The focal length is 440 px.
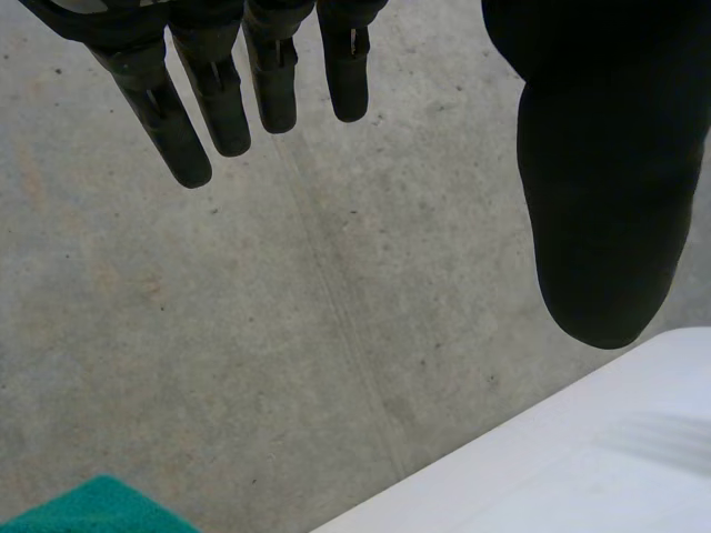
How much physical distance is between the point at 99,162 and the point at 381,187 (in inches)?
16.85

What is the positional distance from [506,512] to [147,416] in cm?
47.0

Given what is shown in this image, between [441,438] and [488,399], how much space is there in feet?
0.356

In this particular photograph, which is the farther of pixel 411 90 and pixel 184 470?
pixel 411 90

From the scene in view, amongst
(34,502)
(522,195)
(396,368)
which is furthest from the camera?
(522,195)

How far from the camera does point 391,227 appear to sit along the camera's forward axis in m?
0.740

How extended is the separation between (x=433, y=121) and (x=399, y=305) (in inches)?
13.67

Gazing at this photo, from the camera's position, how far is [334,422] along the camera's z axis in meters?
0.663

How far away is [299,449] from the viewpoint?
64.1 centimetres

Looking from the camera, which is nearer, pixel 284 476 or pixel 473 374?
pixel 284 476

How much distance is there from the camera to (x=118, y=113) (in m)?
0.631

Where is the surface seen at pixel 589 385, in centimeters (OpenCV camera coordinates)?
(41.2, 20.5, 76.6)

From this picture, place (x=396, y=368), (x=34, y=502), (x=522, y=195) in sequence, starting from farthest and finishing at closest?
1. (x=522, y=195)
2. (x=396, y=368)
3. (x=34, y=502)

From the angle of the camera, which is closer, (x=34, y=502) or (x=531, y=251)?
(x=34, y=502)

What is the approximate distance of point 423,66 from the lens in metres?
0.809

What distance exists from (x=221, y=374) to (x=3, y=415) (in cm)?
26.1

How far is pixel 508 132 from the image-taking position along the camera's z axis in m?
0.847

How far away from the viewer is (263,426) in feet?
2.066

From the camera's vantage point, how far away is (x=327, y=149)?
0.725m

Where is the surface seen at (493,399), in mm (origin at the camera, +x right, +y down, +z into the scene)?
(237, 223, 753)

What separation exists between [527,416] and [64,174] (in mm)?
800

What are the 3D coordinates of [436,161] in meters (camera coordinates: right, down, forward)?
(0.143, -0.196, 0.785)

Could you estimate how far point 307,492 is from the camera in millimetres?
635
